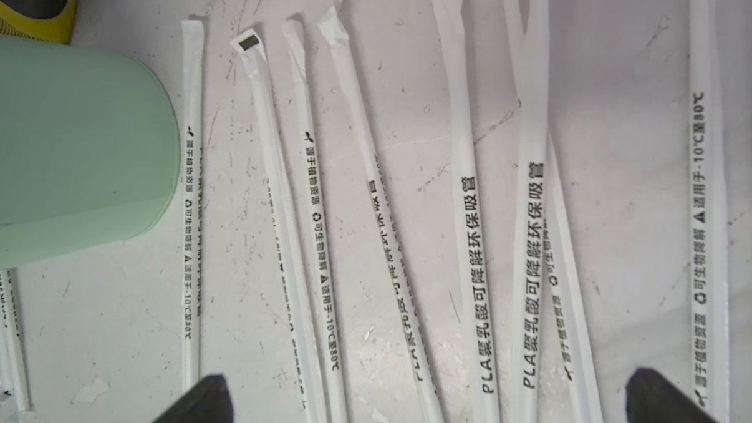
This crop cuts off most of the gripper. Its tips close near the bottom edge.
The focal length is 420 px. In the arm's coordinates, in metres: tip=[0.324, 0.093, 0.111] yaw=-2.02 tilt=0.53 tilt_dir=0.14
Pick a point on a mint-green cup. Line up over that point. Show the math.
Mint-green cup: pixel (5, 145)
Spot straight below the gripper: (493, 274)
Gap right in the image: about -0.179 m
Gap up in the image: about 0.051 m
Image right, in the arm's axes = (cos(yaw), sin(yaw)) = (cos(-2.02), sin(-2.02)) = (-0.434, -0.901)
Image up, in the arm's axes = (-sin(yaw), cos(yaw)) = (0.901, -0.434)
Move = gap right * image right + gap up * image up = -0.179 * (-0.434, -0.901) + 0.051 * (0.901, -0.434) = (0.124, 0.139) m
Goal = tip + move = (0.324, 0.093) + (0.124, 0.139) = (0.448, 0.232) m
Length of the move = sqrt(0.124^2 + 0.139^2) = 0.186 m
Lined up before the move (within 0.02 m)? 0.186 >= 0.02, so no
